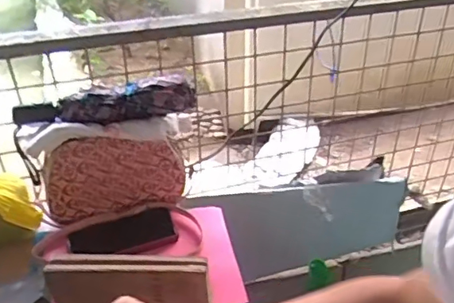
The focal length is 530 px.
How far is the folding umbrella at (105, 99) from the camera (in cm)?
80.6
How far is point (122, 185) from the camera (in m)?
0.861
